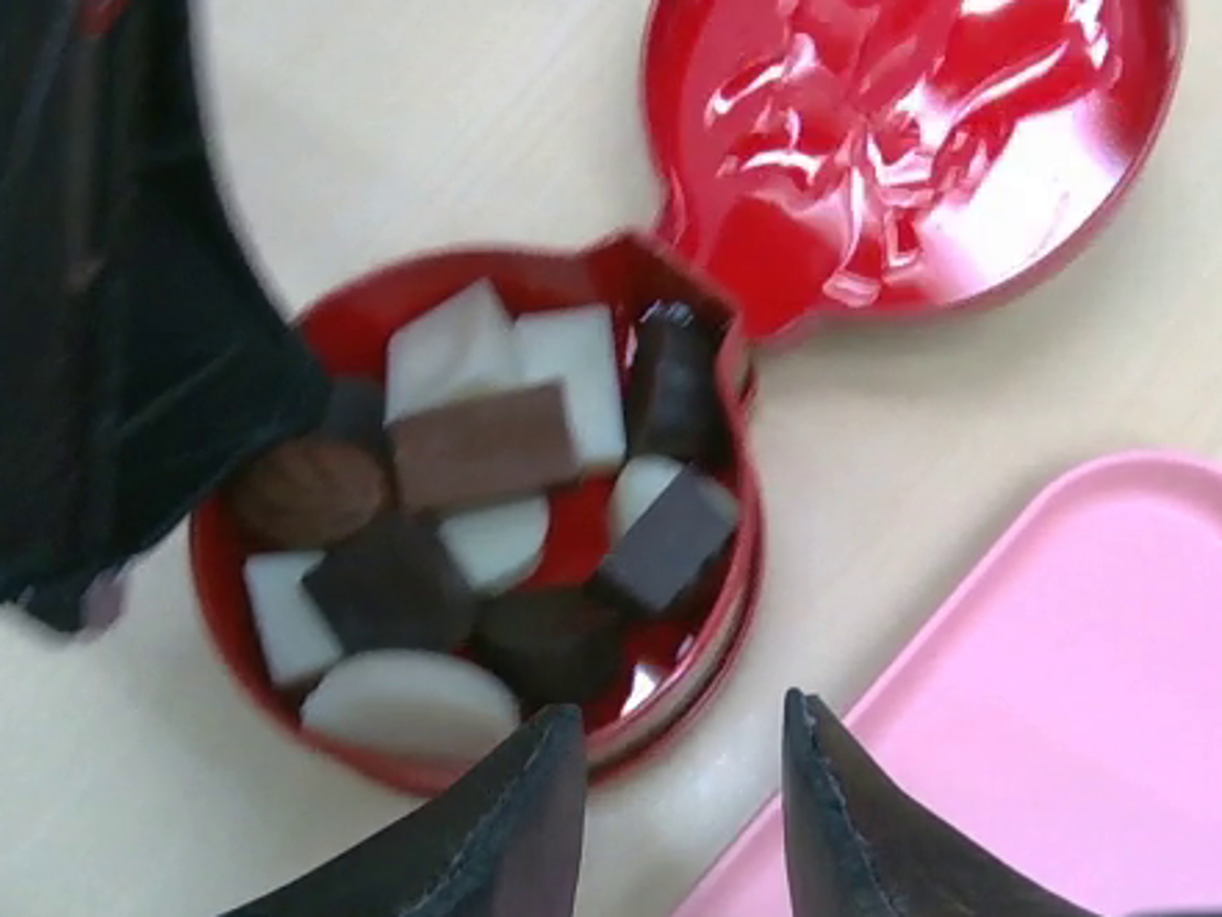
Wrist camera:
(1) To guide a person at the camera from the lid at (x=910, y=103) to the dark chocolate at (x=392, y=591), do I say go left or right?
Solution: left
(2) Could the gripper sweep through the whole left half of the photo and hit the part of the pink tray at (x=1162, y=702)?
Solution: no
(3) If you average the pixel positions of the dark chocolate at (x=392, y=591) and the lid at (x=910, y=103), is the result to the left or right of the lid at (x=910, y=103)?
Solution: left
